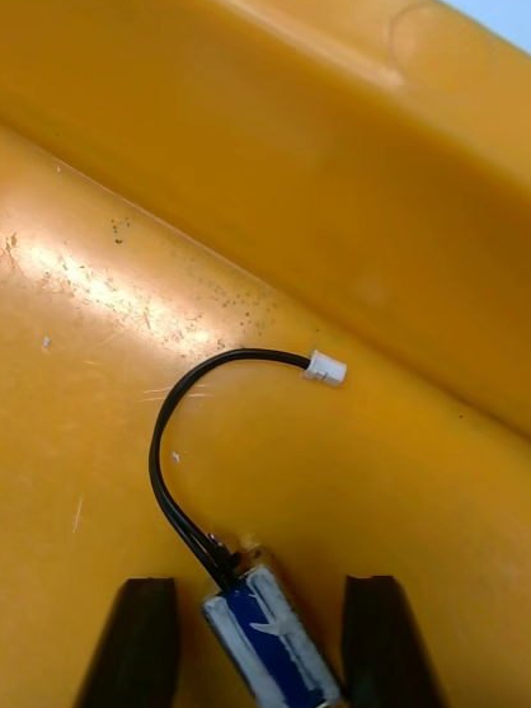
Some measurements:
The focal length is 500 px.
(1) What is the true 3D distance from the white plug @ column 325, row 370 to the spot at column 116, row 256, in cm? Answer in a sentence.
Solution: The distance separating the white plug @ column 325, row 370 and the spot at column 116, row 256 is roughly 5.5 centimeters.
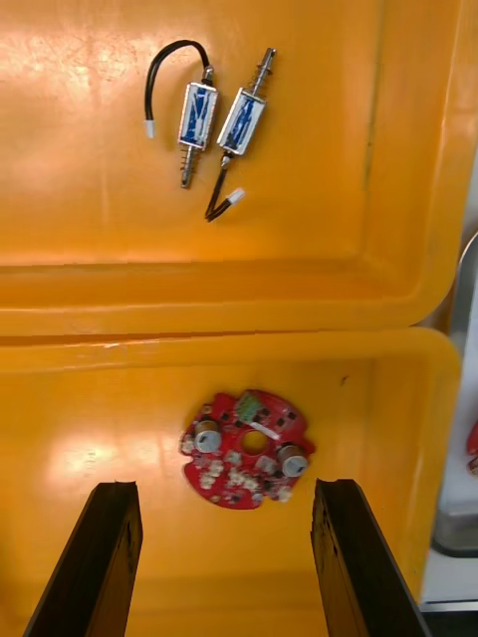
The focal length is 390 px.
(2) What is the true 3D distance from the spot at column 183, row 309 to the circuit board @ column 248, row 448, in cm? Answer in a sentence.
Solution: The distance separating the spot at column 183, row 309 and the circuit board @ column 248, row 448 is roughly 14.3 centimeters.
